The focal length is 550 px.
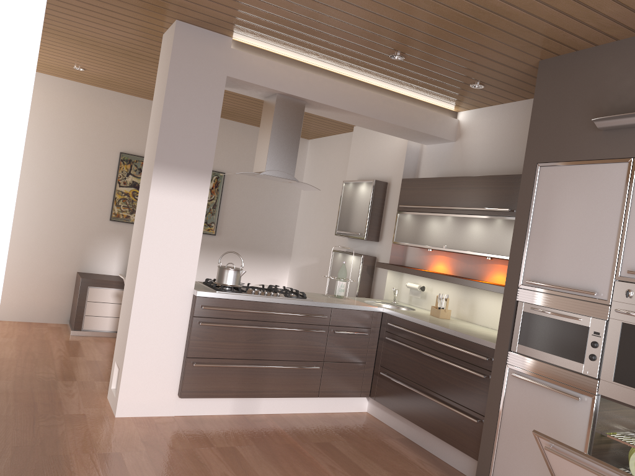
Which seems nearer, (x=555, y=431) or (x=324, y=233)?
(x=555, y=431)

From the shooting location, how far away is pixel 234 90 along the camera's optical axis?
14.0 ft

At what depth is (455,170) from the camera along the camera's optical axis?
4.85 meters

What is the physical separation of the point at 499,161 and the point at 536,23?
160 cm

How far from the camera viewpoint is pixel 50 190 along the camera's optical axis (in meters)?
6.04

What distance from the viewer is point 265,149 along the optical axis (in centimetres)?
419

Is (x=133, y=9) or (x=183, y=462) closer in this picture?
(x=183, y=462)

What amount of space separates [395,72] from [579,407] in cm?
256

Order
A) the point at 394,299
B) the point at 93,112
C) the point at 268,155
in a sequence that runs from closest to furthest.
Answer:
the point at 268,155 → the point at 394,299 → the point at 93,112

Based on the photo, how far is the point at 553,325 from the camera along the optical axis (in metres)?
3.09

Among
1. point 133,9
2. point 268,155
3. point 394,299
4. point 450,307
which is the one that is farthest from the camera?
point 394,299

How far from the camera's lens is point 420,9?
117 inches

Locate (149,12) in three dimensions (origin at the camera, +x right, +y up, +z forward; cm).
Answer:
(-111, 149, 362)

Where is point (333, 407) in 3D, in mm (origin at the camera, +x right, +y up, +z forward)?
(134, -1388, 4500)

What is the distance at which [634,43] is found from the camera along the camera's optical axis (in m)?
2.89

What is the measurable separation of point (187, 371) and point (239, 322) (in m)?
0.49

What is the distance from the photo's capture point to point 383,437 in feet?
13.4

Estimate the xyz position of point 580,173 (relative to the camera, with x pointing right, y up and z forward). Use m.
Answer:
(1.47, 0.36, 3.08)

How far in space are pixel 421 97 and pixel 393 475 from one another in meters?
2.95

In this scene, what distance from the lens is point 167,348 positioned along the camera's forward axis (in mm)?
3823

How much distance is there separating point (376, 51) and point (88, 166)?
12.9 ft

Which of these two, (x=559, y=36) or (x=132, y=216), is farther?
(x=132, y=216)

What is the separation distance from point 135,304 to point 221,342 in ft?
2.16
